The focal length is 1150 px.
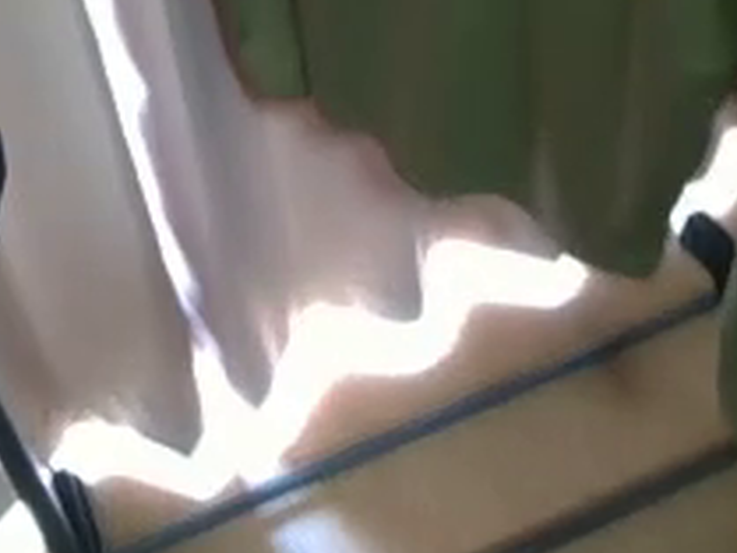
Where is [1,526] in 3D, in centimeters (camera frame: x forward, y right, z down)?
(115.1, -36.5, 24.7)

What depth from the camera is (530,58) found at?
72.1cm

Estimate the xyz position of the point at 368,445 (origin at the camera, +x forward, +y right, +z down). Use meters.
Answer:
(1.169, -0.002, 0.167)

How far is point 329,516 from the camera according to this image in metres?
1.14

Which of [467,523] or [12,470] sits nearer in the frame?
[12,470]

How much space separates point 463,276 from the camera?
1244 mm

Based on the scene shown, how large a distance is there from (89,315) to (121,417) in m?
0.16

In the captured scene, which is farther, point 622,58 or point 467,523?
point 467,523

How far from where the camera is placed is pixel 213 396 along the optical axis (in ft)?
3.82

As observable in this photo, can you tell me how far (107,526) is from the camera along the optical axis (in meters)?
1.15

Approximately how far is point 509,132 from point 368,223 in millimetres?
347

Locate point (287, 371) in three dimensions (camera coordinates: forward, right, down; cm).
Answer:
(121.0, -8.6, 9.7)

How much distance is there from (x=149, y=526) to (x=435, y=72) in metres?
0.60

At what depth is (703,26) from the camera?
2.022 ft

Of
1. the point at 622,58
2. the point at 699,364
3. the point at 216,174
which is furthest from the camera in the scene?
the point at 699,364

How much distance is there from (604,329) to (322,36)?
1.849ft

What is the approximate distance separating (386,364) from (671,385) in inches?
11.54

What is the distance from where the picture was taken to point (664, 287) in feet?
4.18

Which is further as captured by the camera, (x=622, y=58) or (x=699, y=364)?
(x=699, y=364)

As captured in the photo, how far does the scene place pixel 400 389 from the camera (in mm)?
1210

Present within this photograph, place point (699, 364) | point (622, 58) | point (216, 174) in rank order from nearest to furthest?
point (622, 58) → point (216, 174) → point (699, 364)

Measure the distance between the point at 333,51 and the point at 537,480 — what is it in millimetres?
524

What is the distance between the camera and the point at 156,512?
45.25 inches
